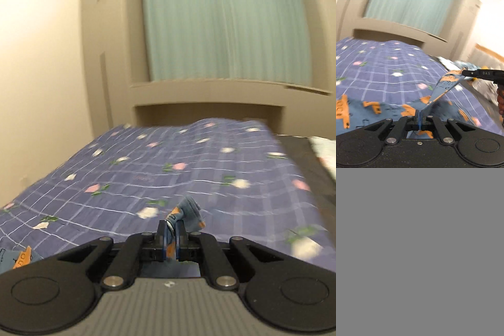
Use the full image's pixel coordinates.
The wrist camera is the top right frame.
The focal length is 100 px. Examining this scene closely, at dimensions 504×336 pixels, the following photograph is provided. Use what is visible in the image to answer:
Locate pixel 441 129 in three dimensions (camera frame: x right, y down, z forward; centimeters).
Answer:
(1.7, 3.7, 7.2)

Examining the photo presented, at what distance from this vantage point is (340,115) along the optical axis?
17.1 cm

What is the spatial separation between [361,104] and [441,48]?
2046mm

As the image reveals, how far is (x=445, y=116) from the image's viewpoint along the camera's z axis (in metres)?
0.294

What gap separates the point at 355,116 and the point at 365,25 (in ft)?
5.581

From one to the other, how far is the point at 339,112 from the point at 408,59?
1.945 ft

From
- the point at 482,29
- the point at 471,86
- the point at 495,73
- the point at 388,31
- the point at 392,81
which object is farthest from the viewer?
the point at 482,29

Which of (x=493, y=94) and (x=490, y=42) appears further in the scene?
(x=490, y=42)

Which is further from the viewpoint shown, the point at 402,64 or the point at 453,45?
the point at 453,45

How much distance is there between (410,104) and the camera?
314 millimetres

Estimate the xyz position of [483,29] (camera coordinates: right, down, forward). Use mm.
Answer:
(1466, -1284, 1638)

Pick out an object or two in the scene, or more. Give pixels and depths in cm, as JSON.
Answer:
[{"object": "purple checked bedsheet", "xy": [380, 67], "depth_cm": 48.3}, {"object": "pale green curtain", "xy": [405, 11], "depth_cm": 169.6}, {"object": "pants", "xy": [341, 109], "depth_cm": 18.2}, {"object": "headboard", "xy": [395, 33], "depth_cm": 153.0}]

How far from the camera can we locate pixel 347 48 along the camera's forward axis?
22.77 inches

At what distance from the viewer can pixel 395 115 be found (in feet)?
0.797

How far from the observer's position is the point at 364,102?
23.1 centimetres

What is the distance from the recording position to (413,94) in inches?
14.26

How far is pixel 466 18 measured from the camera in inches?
66.76

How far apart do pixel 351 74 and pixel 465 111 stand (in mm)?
521
